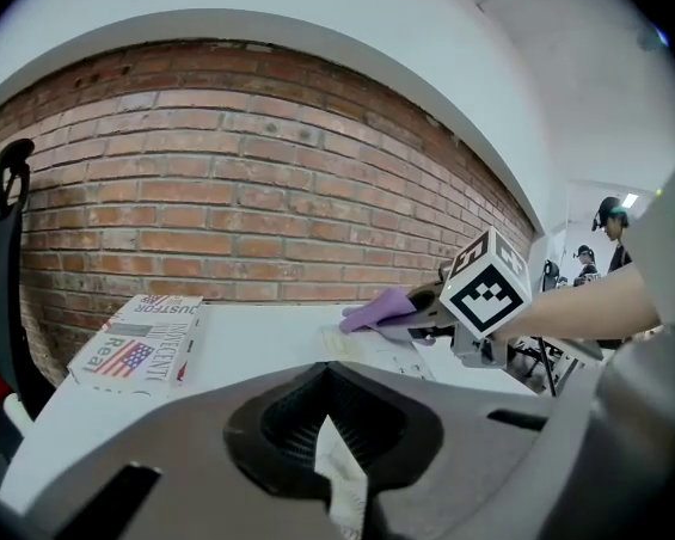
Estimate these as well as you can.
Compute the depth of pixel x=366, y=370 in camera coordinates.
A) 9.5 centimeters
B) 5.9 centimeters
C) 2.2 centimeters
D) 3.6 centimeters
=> A)
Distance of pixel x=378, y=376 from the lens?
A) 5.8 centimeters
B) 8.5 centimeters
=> B)
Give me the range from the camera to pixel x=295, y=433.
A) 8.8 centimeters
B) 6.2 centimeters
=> B)
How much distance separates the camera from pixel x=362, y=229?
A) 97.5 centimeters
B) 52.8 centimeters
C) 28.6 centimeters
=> B)
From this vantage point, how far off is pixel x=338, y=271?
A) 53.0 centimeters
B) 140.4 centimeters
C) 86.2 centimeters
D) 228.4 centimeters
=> A)
